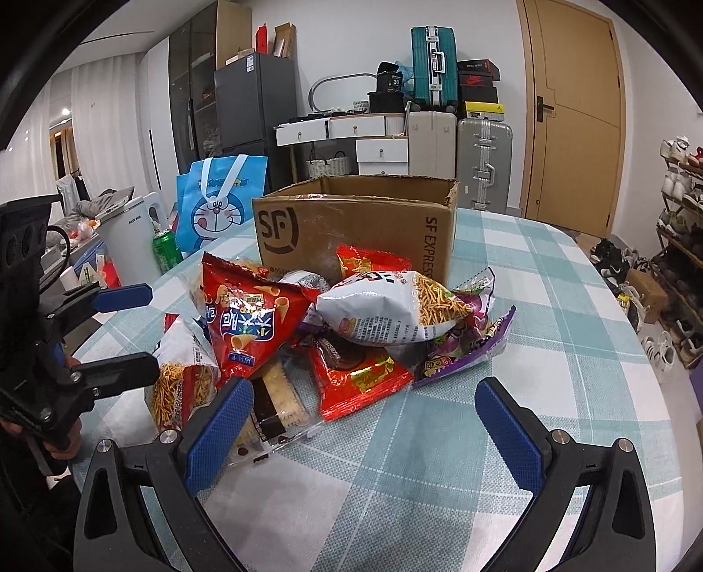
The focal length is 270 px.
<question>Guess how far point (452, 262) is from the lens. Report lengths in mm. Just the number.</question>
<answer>343</answer>
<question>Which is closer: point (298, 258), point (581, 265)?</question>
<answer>point (298, 258)</answer>
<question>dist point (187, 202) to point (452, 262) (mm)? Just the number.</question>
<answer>664</answer>
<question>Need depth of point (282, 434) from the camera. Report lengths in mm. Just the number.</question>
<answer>146</answer>
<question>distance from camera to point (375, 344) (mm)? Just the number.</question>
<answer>164</answer>
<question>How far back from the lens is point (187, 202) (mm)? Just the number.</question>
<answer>567</answer>
